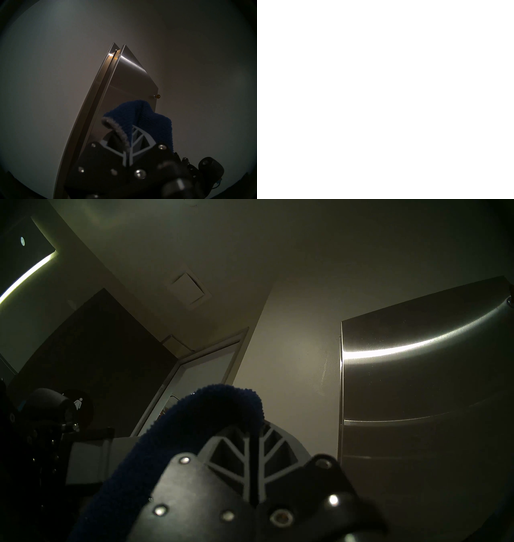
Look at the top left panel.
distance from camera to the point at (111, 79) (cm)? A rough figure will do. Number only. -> 28
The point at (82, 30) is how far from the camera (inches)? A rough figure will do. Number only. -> 11
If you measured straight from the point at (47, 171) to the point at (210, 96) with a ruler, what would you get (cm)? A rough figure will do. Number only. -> 78
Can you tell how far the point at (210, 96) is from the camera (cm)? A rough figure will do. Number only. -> 52
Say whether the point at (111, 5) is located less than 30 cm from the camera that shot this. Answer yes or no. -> no
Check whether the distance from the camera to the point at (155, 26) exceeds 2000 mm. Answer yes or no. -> no
